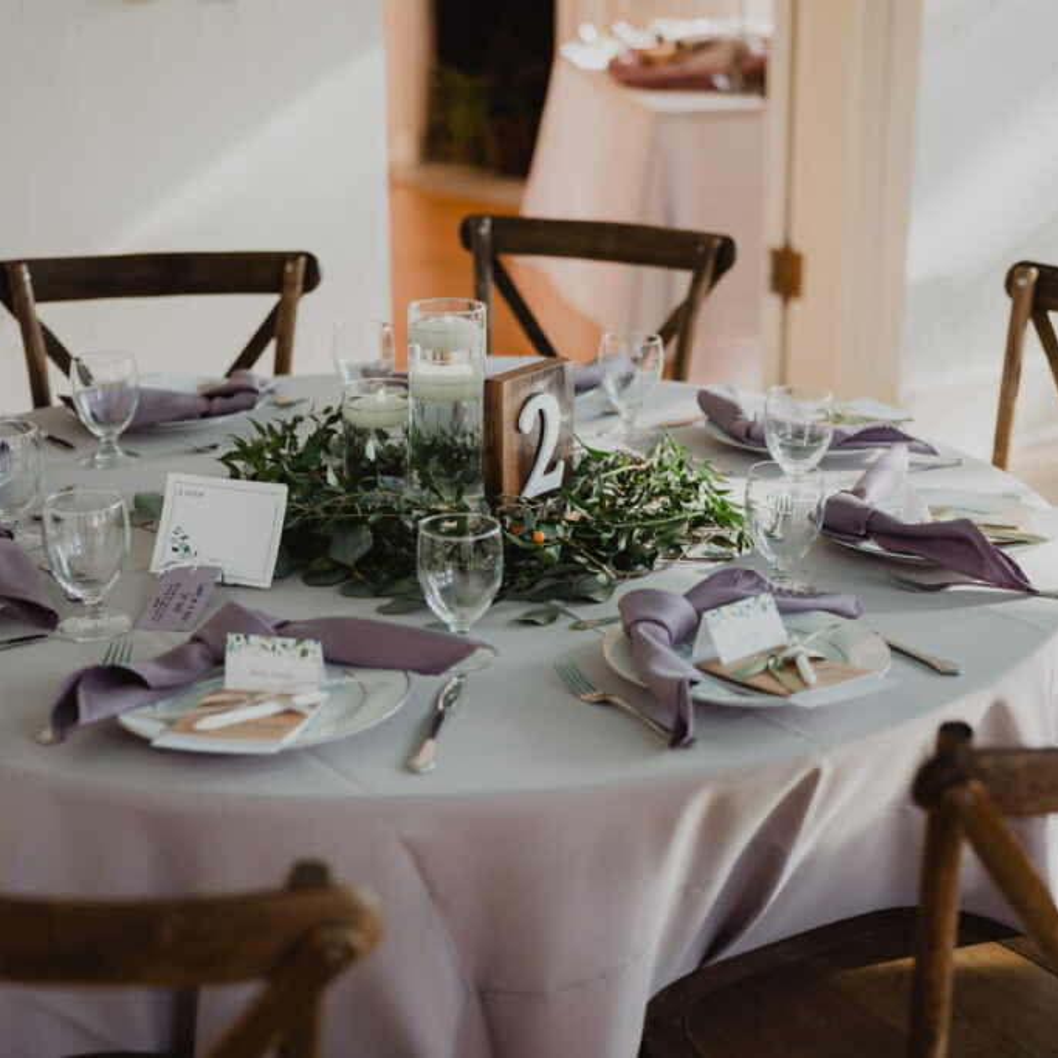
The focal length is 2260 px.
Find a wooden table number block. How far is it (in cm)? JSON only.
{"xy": [530, 428], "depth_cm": 253.3}
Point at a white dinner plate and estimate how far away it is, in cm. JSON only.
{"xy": [321, 728], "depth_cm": 213.4}
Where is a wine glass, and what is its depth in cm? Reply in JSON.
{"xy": [462, 572], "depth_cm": 224.9}
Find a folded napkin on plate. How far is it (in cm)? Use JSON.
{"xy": [212, 651], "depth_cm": 222.8}
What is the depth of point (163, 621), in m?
2.380
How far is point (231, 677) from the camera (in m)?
2.201
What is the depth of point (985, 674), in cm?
227.9
